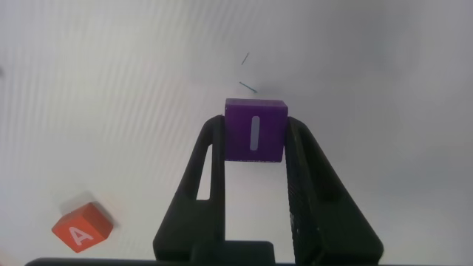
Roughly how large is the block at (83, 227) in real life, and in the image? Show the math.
Real span ≈ 3.4 cm
Endpoints: (66, 244), (100, 212)
Span in the image = √((100 − 66)² + (244 − 212)²) = 47 px
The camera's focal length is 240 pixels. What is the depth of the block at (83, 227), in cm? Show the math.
Distance = focal length × real span ÷ span in the image = 240 × 3.4 ÷ 47 = 17.4 cm
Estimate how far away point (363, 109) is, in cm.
16.8
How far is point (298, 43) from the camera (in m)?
0.149
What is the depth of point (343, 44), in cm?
15.1
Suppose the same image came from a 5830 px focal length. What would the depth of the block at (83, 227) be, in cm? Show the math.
Distance = focal length × real span ÷ span in the image = 5830 × 3.4 ÷ 47 = 421.7 cm
